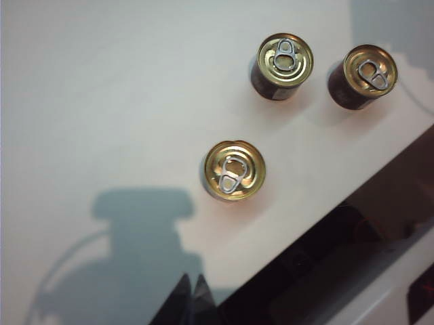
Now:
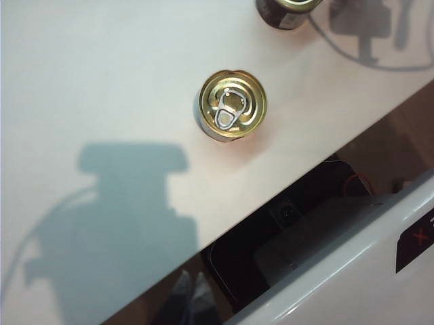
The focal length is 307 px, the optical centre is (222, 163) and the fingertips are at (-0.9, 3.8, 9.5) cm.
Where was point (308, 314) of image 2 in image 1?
out of view
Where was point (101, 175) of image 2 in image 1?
[113, 222]
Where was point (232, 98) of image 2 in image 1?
[233, 165]
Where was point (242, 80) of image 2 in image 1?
[242, 148]
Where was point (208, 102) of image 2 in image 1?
[212, 169]
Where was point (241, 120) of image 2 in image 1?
[242, 184]
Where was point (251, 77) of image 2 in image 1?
[251, 146]
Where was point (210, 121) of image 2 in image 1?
[214, 186]
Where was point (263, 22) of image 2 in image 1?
[258, 94]
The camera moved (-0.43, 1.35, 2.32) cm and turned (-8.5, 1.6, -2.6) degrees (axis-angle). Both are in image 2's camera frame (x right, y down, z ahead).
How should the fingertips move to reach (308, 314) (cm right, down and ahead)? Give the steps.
Same point in image 1: out of view, so can't triangulate
Depth ≈ 27.9 cm
Right of the camera = (x - centre x) × depth / focal length = (308 - 222) × 27.9 / 307 = 7.8 cm
Down from the camera = (y - centre y) × depth / focal length = (314 - 163) × 27.9 / 307 = 13.7 cm
Offset = (right, down, depth) - fingertips = (7.8, 13.7, 27.9) - (-0.9, 3.8, 9.5) = (8.7, 9.9, 18.4) cm
Between the fingers? no
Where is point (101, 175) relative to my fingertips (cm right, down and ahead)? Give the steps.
Same point in image 1: (113, 222)
Lens distortion: small
Without the rotation = (113, 222) rotated by (8.5, -1.6, 2.6) degrees = (104, 171)
Shift in y = 171 - 175 = -4 px, too small to triangulate
Depth ≈ 26.2 cm
Right of the camera = (x - centre x) × depth / focal length = (101 - 222) × 26.2 / 307 = -10.3 cm
Down from the camera = (y - centre y) × depth / focal length = (175 - 163) × 26.2 / 307 = 1.0 cm
Offset = (right, down, depth) - fingertips = (-10.3, 1.0, 26.2) - (-0.9, 3.8, 9.5) = (-9.4, -2.8, 16.7) cm
Between the fingers? no
